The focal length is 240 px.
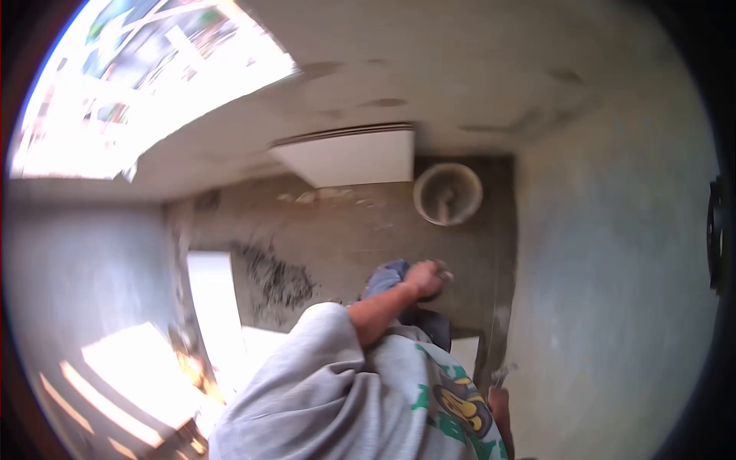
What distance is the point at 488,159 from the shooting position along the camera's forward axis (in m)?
0.976

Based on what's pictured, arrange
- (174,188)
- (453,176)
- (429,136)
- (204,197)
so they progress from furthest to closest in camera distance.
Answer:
(204,197)
(174,188)
(453,176)
(429,136)

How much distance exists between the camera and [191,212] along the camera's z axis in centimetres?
146.2

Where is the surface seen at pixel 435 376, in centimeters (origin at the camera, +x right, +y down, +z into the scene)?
(10.0, 20.9, 29.2)

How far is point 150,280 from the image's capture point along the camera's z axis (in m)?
1.444

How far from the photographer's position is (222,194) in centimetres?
138.4

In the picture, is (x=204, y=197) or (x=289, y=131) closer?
(x=289, y=131)

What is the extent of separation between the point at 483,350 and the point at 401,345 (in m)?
1.129

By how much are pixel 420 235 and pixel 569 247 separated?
0.783 metres

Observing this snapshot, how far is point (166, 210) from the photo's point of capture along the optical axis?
1.389 metres

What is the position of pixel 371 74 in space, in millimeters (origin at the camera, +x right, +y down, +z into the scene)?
(7, -353, 430)

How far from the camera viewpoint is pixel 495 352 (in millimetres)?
1140

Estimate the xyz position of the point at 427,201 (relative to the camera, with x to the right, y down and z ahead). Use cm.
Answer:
(26.2, -14.9, 100.8)

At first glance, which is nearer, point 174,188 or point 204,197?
point 174,188

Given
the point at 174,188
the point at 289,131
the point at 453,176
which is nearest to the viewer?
the point at 289,131

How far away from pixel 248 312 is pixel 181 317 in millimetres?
948

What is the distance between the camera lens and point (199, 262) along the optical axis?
4.817ft

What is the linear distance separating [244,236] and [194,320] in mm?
1059

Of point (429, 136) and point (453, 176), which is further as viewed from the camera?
point (453, 176)

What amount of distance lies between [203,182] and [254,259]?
1.947 ft

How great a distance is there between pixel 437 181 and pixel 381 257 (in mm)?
532

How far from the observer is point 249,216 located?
4.542 ft

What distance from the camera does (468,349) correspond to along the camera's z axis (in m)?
1.168
